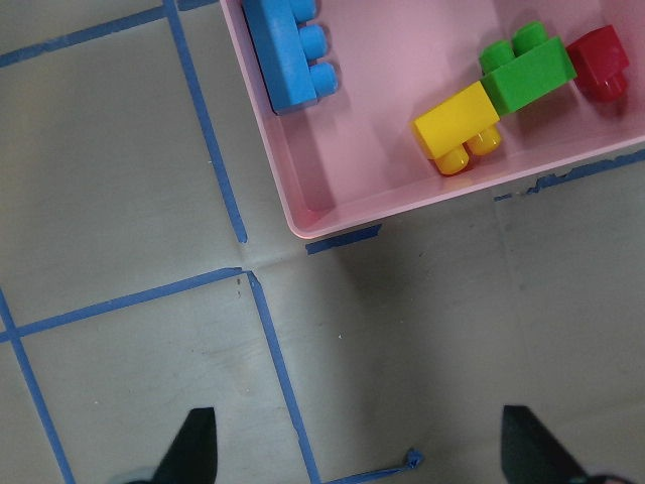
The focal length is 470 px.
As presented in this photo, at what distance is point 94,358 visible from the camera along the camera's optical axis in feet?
1.496

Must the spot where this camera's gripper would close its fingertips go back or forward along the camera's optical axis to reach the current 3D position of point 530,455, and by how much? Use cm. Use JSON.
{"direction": "back", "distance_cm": 3.5}

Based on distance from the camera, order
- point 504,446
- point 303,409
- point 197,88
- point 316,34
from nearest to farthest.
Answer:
point 504,446, point 316,34, point 197,88, point 303,409

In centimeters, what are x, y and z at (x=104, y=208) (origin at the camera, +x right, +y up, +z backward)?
(-20.6, 3.3, -43.6)

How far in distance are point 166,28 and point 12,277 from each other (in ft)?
0.901

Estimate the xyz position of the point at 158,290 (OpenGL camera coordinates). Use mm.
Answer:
(-159, -45, -447)

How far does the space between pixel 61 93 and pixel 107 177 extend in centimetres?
8.4

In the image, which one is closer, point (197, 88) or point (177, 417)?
point (197, 88)

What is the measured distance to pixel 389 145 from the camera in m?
0.428

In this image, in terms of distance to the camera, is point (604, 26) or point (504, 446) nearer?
point (504, 446)

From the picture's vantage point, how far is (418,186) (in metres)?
0.424

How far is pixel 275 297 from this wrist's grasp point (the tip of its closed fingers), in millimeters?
295

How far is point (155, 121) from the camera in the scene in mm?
425

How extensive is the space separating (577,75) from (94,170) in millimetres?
441

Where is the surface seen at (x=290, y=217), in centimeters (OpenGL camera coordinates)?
(-2.5, 1.9, -33.4)

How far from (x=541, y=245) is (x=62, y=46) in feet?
1.557

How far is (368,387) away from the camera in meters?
0.462

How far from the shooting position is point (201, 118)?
42.5cm

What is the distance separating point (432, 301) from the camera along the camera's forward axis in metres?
0.451

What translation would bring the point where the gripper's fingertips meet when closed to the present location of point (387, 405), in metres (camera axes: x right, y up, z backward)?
(0.050, -0.103, -0.304)

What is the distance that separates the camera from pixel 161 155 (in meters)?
0.430

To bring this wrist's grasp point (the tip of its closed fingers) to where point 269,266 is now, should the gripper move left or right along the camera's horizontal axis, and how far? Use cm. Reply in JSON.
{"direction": "left", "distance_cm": 6.5}

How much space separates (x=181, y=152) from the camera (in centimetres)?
42.9

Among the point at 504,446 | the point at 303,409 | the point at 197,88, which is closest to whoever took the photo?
the point at 504,446

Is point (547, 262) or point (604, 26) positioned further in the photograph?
point (547, 262)

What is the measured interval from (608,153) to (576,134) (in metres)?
0.036

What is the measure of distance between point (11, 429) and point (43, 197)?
0.778 ft
